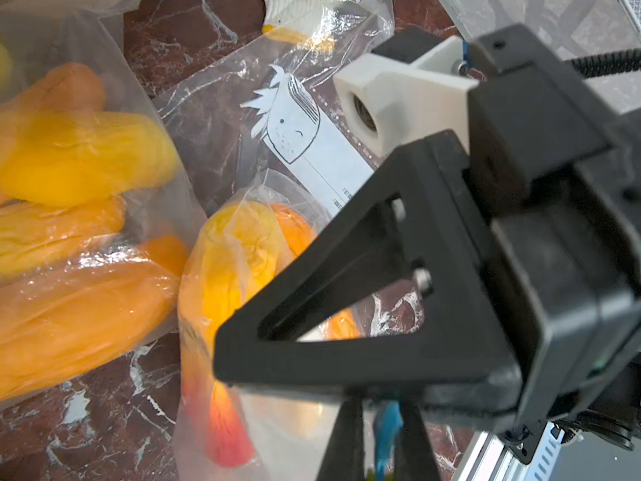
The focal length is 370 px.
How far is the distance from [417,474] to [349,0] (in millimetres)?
447

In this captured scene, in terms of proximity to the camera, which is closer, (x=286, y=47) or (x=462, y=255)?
(x=462, y=255)

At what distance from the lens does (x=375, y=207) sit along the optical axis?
0.10 m

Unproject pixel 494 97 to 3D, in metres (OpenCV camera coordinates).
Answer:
(0.038, -0.029, 0.073)

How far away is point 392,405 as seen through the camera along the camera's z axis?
0.284 feet

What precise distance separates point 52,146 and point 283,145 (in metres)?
0.18

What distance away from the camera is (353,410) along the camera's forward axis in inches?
3.54

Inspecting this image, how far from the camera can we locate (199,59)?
0.36 meters

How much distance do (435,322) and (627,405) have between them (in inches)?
15.27

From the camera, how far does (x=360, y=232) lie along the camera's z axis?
107mm

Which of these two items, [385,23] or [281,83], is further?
[385,23]

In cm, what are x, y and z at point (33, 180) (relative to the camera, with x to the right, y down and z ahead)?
(-16.0, -3.4, 23.8)

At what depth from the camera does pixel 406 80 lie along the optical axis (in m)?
0.13

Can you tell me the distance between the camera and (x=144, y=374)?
32.9 centimetres

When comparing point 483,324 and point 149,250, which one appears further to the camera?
point 149,250

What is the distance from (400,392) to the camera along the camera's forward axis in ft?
0.27

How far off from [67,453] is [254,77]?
0.32 metres

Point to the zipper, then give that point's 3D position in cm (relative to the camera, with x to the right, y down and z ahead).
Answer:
(385, 425), at (1.5, 3.9, 8.6)
